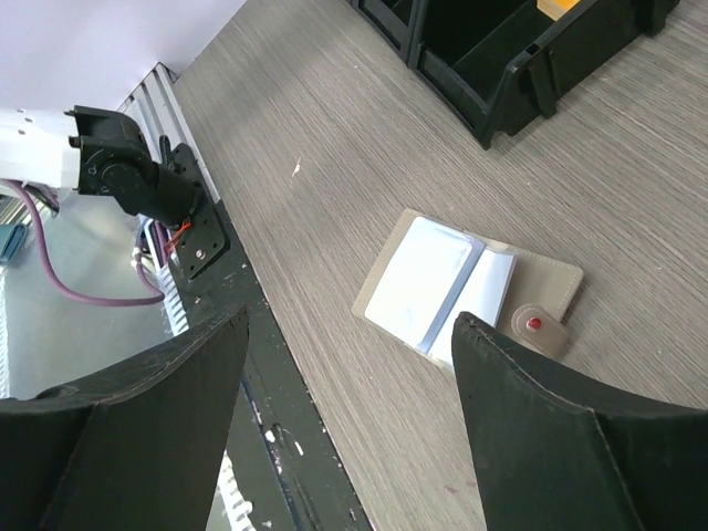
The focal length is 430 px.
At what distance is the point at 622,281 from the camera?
0.282 m

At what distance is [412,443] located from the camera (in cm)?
32.2

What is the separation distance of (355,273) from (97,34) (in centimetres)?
56.8

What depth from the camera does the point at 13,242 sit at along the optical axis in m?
0.751

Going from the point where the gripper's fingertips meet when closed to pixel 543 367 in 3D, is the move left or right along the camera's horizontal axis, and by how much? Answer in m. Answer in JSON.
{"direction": "right", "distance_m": 0.043}

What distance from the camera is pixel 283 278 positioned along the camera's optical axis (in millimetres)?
432

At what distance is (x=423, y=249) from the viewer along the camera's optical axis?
1.143 feet

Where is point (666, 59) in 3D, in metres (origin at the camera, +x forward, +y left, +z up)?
(0.307, -0.222, 0.147)

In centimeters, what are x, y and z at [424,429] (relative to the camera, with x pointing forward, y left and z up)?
(32.1, -5.1, -12.2)

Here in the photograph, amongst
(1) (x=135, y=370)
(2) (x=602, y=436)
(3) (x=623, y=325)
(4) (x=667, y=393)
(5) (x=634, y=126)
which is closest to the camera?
(2) (x=602, y=436)

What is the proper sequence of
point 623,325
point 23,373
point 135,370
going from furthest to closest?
point 23,373 > point 623,325 > point 135,370

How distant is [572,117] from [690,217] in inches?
4.35

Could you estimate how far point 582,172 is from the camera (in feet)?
1.030

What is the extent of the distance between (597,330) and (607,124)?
152mm

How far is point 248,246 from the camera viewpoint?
1.544ft

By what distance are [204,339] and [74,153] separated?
379 millimetres

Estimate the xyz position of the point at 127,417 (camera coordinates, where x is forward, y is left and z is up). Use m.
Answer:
(0.072, 0.038, -0.026)

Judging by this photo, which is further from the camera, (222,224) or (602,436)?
(222,224)

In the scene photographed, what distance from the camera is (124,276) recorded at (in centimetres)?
57.3

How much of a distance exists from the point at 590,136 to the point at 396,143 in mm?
163

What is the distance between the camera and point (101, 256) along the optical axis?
617 millimetres

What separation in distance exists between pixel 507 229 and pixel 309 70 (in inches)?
12.29

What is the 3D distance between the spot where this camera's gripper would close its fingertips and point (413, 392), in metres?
0.206

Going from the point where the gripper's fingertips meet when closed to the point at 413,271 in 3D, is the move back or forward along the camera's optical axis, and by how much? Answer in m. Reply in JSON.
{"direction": "forward", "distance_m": 0.198}

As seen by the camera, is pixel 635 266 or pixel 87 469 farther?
pixel 635 266

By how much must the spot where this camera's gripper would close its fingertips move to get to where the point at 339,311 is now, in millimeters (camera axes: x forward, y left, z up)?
(238, 12, -23)

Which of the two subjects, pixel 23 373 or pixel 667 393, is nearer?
pixel 667 393
